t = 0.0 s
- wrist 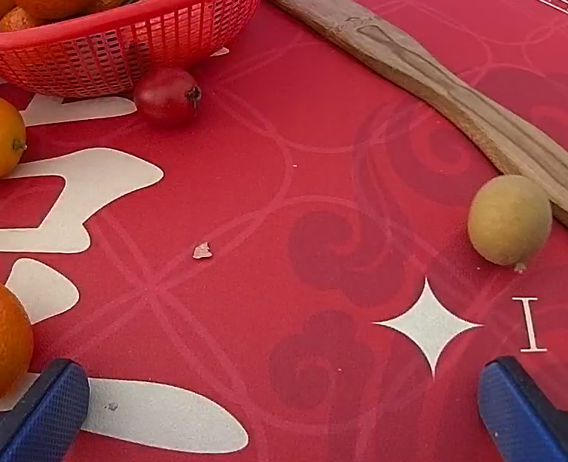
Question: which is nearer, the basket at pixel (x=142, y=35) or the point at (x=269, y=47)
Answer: the basket at pixel (x=142, y=35)

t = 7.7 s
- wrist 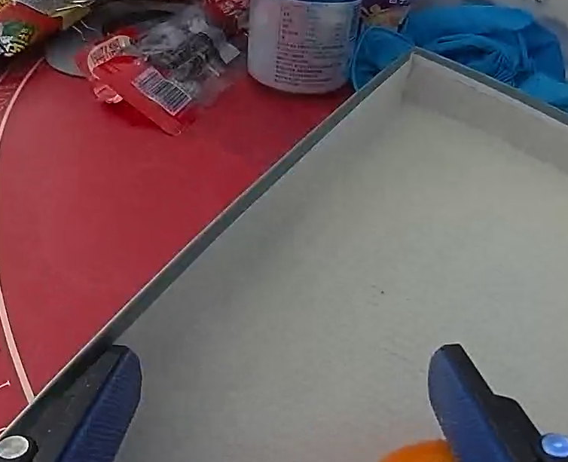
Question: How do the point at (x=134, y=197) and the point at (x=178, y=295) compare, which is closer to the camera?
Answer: the point at (x=178, y=295)

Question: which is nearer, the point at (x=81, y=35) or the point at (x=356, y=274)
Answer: the point at (x=356, y=274)

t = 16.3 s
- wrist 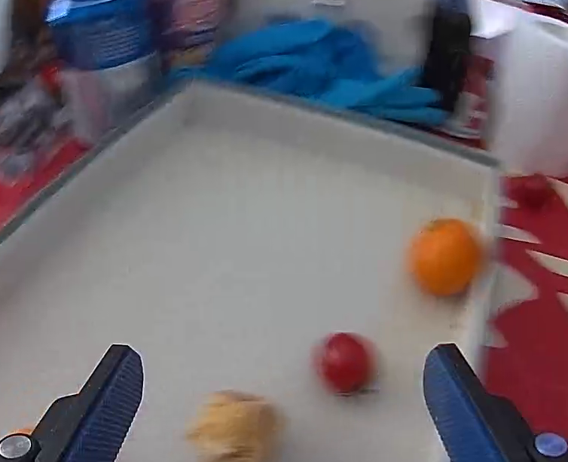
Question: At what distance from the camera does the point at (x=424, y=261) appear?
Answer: 20.1 centimeters

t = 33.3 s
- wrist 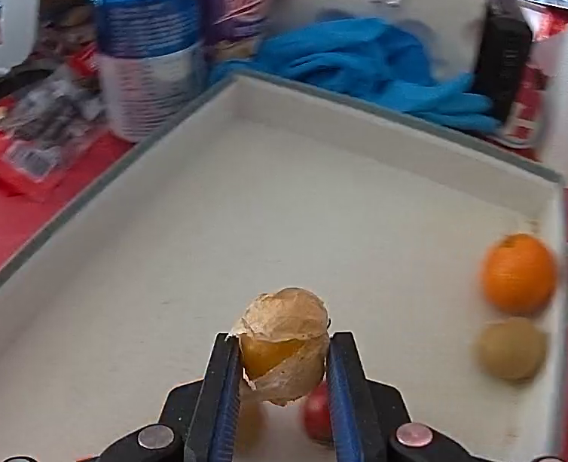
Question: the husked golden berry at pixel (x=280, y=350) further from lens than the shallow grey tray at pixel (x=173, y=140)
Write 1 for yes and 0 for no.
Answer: 0

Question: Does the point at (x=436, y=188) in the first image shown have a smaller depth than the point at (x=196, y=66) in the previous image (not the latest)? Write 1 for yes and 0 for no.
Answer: 1

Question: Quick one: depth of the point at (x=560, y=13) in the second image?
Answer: 25.5 centimeters

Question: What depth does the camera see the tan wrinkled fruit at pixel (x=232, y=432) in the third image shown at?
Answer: 13.7 centimeters

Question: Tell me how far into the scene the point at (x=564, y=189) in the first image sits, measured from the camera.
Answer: 14.3 centimeters

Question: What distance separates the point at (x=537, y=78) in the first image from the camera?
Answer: 19.6 centimeters

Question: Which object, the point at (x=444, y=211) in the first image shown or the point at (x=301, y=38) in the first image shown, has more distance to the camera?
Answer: the point at (x=301, y=38) in the first image shown

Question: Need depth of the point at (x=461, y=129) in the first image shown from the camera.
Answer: 16.7 centimeters

